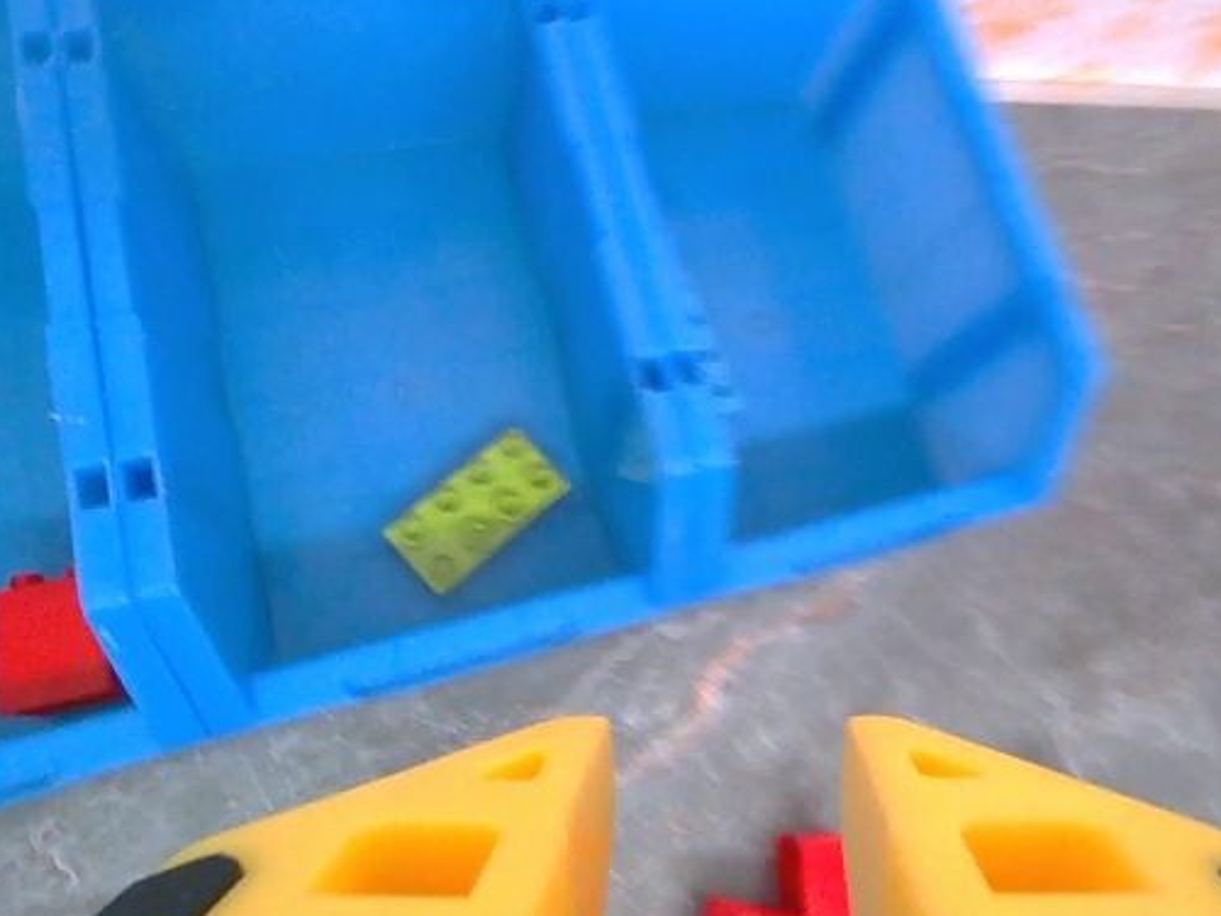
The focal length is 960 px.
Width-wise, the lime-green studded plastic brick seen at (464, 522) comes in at 32 millimeters.
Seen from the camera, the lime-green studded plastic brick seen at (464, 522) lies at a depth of 362 millimeters.
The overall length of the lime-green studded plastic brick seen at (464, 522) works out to 63 millimeters.
